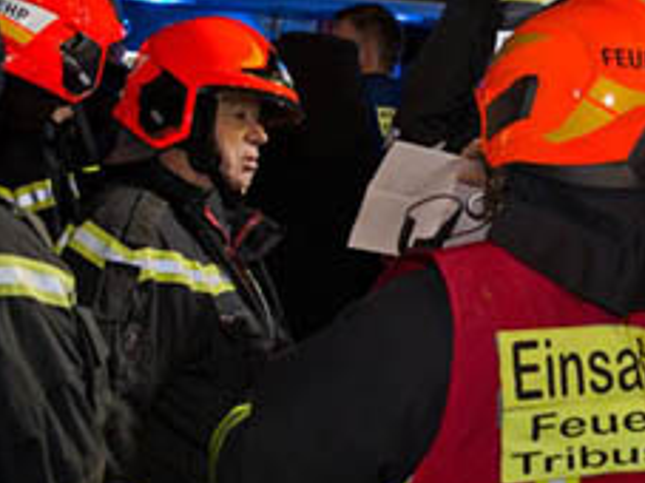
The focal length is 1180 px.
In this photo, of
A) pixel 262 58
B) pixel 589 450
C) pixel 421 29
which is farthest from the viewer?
pixel 421 29

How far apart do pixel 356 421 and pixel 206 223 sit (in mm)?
1122

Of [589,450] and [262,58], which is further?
[262,58]

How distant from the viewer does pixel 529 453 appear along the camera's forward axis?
140 cm

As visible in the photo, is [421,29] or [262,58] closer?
[262,58]

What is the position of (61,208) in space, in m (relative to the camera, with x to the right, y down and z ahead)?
(-0.61, -0.08, 2.98)

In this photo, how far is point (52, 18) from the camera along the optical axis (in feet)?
8.76

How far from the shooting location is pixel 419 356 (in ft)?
4.70

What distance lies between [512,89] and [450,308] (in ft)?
0.99

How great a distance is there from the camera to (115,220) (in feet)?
7.87

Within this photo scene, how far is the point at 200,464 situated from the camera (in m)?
2.43

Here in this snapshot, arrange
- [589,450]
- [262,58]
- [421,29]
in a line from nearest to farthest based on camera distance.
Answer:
1. [589,450]
2. [262,58]
3. [421,29]

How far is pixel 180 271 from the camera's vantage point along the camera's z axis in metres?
2.36

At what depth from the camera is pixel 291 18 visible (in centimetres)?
572

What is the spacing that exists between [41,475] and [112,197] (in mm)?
812

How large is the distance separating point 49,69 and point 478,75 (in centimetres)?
91

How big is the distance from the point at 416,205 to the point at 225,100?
0.77 m

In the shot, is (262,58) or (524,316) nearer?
(524,316)

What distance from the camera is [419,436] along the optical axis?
146 centimetres

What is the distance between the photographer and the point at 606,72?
1449mm

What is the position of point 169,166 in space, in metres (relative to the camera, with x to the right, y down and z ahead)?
(-0.31, -0.16, 2.56)

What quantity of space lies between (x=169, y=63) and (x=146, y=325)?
0.62 m

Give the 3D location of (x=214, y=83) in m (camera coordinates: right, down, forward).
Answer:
(-0.22, -0.34, 2.60)
